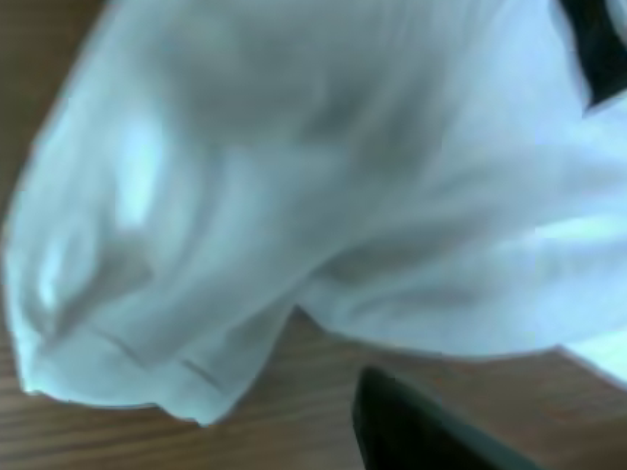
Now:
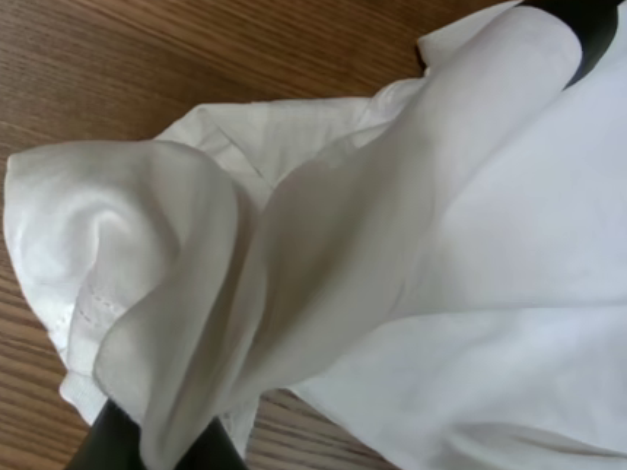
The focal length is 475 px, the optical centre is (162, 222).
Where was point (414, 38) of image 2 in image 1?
out of view
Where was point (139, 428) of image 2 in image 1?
on the gripper
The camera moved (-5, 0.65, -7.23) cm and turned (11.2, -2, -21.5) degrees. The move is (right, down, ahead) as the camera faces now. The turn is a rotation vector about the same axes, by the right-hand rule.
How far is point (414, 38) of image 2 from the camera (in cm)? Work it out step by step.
In image 1: out of view, so can't triangulate
Depth ≈ 21.3 cm
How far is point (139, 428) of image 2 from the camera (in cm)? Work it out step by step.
In image 1: it moves with the camera, so can't triangulate
Depth ≈ 6.9 cm
